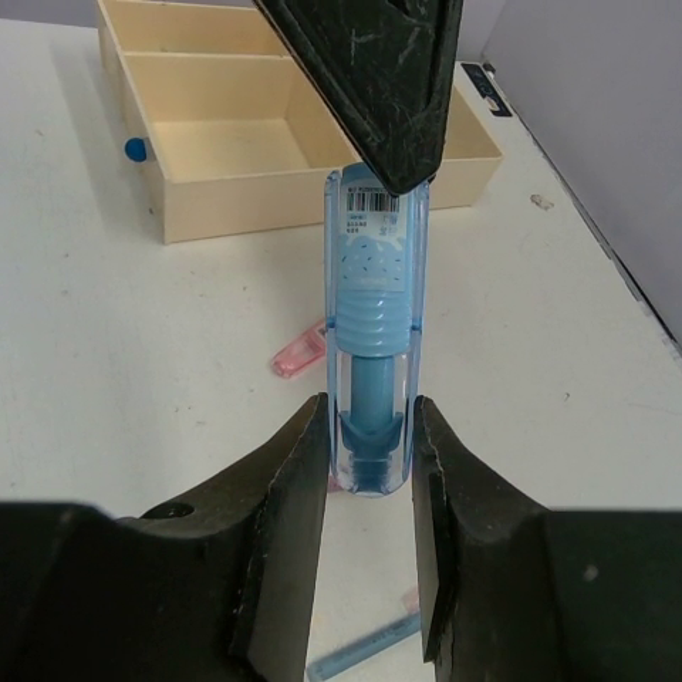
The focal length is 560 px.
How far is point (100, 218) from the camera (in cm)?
45.2
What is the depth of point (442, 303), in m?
0.532
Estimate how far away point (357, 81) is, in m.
0.110
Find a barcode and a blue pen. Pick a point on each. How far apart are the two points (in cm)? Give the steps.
Barcode: at (377, 199), depth ≈ 13.0 cm
Blue pen: at (374, 228), depth ≈ 13.2 cm
Gap across the image ≈ 0.6 cm
Depth gap = 13.2 - 13.0 = 0.2 cm
Straight-line distance = √(gap across the image² + depth gap²) = √(0.6² + 0.2²) = 0.6 cm
